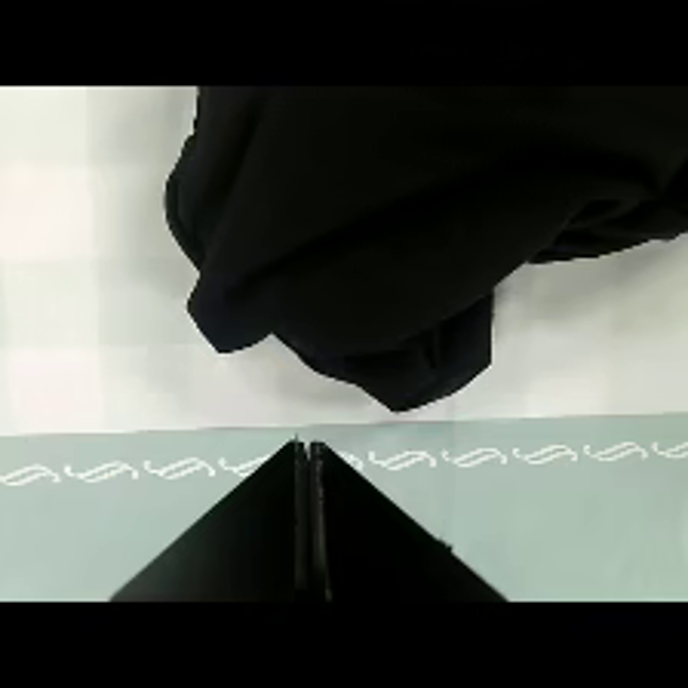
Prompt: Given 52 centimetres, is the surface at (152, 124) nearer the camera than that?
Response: Yes

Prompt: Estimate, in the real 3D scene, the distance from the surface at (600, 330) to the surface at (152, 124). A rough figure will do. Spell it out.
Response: Twenty-two centimetres

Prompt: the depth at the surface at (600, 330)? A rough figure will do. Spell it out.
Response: Thirty-five centimetres

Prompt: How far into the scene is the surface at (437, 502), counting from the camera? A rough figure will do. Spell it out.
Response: Thirty-five centimetres

